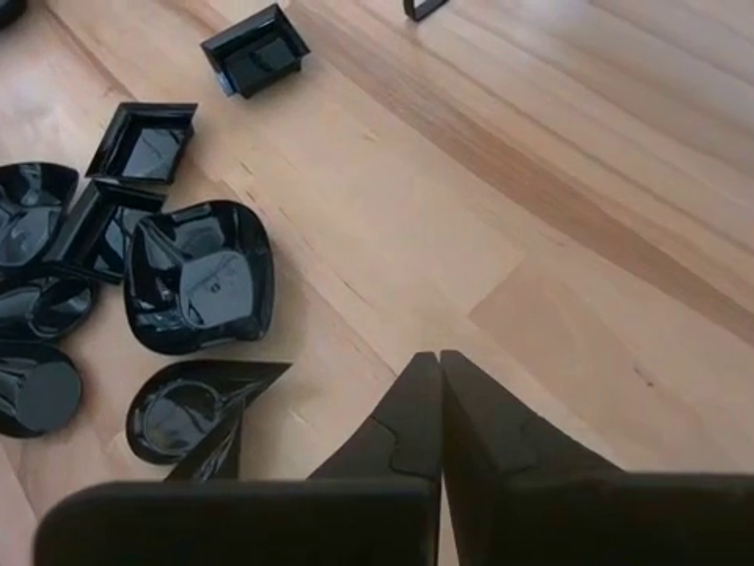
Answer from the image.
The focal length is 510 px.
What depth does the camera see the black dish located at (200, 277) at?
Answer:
27.3 centimeters, roughly.
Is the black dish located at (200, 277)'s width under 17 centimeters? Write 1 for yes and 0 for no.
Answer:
1
